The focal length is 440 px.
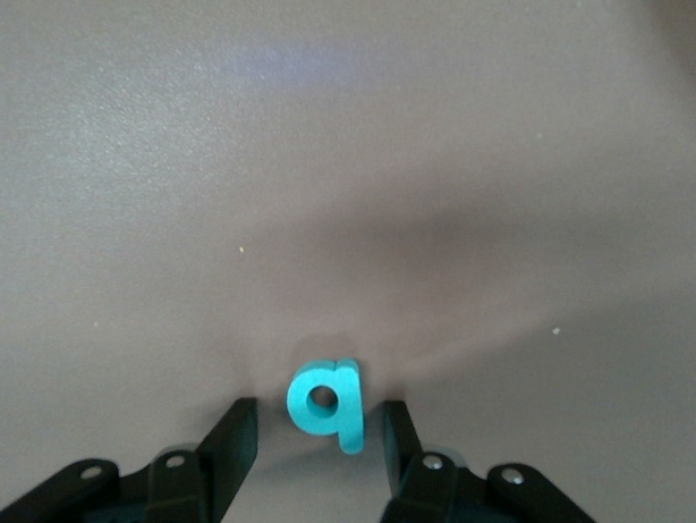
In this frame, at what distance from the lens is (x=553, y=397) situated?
0.502 feet

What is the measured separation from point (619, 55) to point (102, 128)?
0.530 feet

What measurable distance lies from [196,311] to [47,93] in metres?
0.082

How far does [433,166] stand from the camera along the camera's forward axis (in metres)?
0.139

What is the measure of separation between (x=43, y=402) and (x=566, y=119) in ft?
0.659

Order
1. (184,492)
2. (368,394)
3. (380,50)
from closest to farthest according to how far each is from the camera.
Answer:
(184,492), (380,50), (368,394)

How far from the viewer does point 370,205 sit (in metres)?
0.141

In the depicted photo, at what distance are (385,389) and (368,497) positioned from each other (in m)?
0.044

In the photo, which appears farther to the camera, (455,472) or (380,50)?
(380,50)

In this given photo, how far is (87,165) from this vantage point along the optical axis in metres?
0.140

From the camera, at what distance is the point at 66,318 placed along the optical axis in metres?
0.149

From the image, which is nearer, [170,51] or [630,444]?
[170,51]

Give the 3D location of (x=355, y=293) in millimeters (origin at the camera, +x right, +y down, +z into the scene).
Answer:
(2, 11, 147)

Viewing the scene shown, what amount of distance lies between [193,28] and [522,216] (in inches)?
4.63

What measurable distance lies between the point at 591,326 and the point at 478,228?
0.052 m

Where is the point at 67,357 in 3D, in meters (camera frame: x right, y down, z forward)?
(-0.098, 0.034, 0.152)

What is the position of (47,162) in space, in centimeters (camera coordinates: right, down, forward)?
(-9.6, -3.2, 14.0)

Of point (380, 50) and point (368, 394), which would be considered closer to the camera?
point (380, 50)

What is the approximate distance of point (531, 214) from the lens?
14.1 centimetres

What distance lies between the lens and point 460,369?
15.1 centimetres

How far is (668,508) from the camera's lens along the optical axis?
0.161 meters

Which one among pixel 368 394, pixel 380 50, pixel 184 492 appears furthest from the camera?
pixel 368 394

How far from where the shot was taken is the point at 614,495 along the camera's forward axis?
6.30 inches
